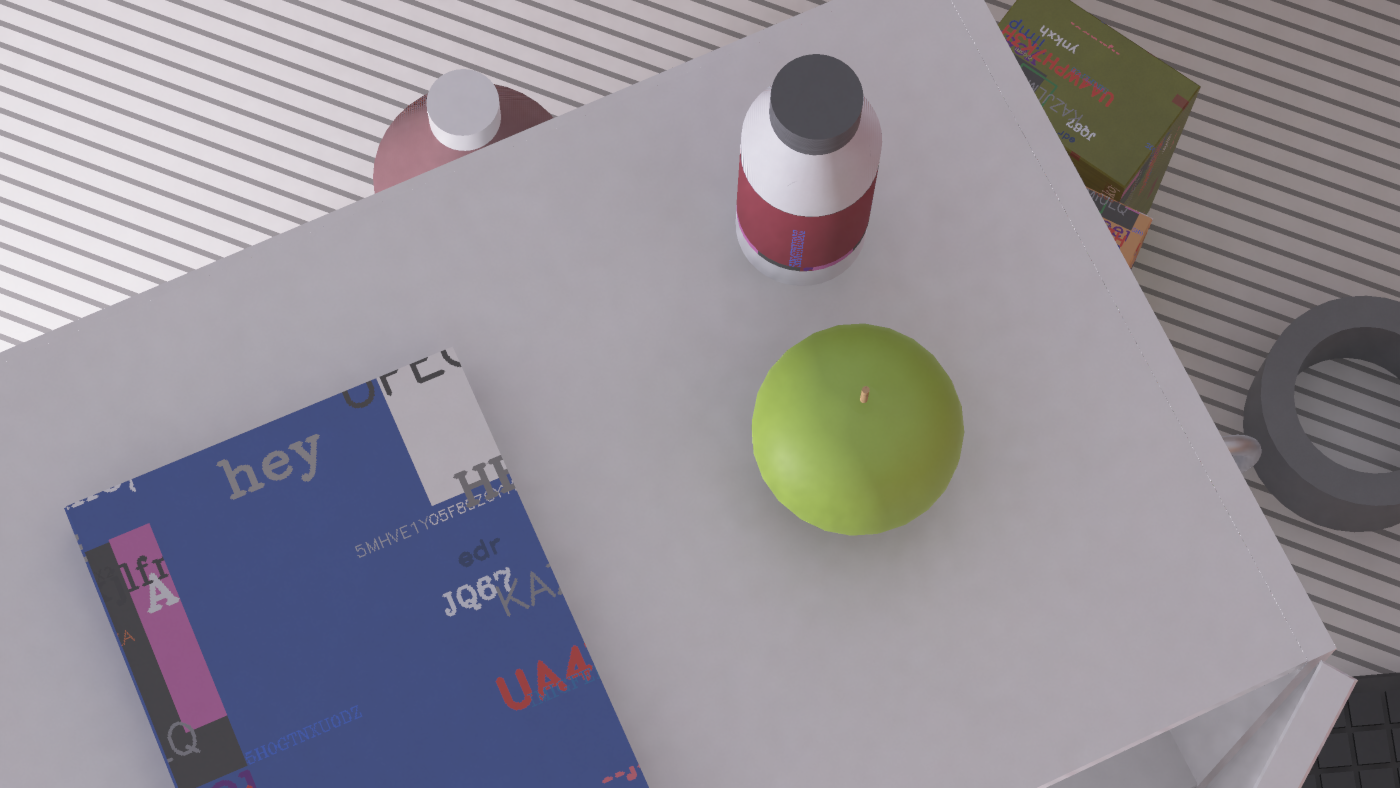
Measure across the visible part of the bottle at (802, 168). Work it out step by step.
True size: about 4.5 cm
Edge pixels: (739, 160), (875, 179)
Apparent size = sqrt((875 - 739)^2 + (179 - 160)^2) = 137 px
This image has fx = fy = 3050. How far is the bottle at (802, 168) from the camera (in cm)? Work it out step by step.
Distance = focal length * true size / apparent size = 3050 * 4.5 / 137 = 100.2 cm
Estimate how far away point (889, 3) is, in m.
1.11
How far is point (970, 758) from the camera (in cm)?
102.8
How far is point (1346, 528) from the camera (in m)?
1.52
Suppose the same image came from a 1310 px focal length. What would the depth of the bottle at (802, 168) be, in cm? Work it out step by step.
Distance = focal length * true size / apparent size = 1310 * 4.5 / 137 = 43.0 cm
